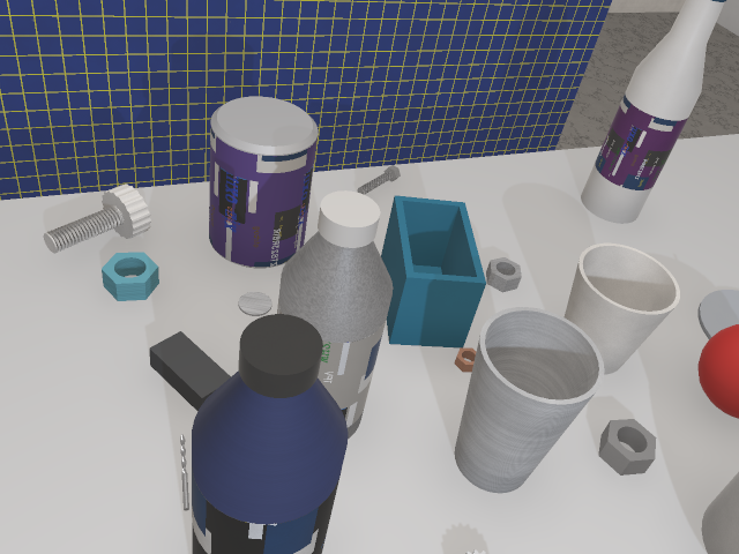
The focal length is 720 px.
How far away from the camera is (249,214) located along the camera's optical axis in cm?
51.6

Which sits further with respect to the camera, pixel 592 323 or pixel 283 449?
pixel 592 323

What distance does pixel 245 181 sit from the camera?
0.50 meters

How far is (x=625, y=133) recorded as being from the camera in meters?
0.63

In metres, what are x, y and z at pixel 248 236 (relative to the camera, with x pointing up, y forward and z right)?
(0.030, 0.529, -0.088)

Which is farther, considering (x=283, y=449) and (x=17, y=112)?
(x=17, y=112)

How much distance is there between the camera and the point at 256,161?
486mm

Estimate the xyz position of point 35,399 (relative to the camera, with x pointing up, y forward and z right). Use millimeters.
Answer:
(-73, 440, -199)

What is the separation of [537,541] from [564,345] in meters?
0.12

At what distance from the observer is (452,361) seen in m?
0.52

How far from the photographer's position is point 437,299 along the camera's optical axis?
0.49m

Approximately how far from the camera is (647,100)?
0.60 m

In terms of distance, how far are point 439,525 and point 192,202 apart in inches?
13.18

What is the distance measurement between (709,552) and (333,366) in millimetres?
260

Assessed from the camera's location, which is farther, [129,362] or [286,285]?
[129,362]

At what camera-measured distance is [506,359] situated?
43.5cm

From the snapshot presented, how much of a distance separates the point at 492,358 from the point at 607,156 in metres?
0.32
